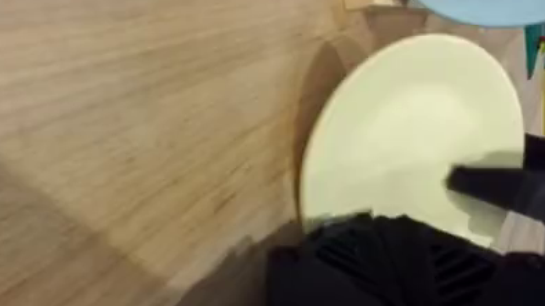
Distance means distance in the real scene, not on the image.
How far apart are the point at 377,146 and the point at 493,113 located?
0.052m

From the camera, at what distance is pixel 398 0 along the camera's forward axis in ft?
0.750

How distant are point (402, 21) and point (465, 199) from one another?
0.392 feet

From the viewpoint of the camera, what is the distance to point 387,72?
19.1 cm

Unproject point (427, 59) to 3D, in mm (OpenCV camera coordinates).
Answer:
(58, -35, 193)

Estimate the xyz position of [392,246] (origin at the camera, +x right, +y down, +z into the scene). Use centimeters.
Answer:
(4.1, 3.2, 17.3)

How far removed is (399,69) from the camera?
19.2 cm

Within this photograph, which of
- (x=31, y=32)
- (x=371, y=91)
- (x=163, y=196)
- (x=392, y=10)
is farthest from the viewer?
(x=392, y=10)

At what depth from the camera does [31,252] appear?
0.098m

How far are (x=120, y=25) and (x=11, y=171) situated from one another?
44 mm

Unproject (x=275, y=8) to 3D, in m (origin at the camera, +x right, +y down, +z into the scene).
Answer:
(0.001, -0.049, 0.177)

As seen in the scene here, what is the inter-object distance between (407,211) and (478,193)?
0.102ft

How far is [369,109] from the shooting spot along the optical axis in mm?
190

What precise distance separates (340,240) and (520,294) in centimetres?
5.7

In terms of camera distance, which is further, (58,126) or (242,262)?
(242,262)

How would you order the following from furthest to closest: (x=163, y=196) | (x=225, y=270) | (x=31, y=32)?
(x=225, y=270)
(x=163, y=196)
(x=31, y=32)

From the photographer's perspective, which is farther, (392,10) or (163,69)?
(392,10)

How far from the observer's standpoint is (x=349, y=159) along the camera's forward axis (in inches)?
7.43

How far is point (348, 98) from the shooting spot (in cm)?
18.8

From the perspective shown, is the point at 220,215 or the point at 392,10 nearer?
the point at 220,215

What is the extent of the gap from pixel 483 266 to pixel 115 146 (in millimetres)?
120

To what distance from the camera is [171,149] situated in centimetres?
13.3

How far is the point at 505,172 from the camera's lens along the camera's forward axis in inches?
8.36
